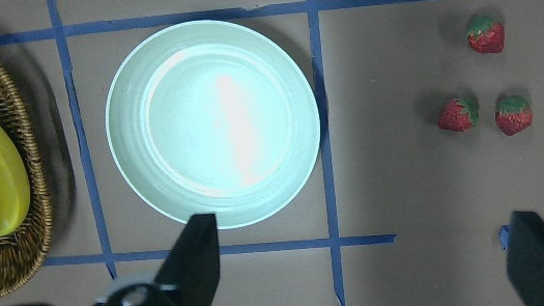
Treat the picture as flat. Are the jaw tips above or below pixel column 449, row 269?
above
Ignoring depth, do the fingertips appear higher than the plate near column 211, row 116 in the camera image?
no
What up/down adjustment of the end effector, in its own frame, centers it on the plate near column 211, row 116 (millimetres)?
30 down
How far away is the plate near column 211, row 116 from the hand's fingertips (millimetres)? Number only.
320
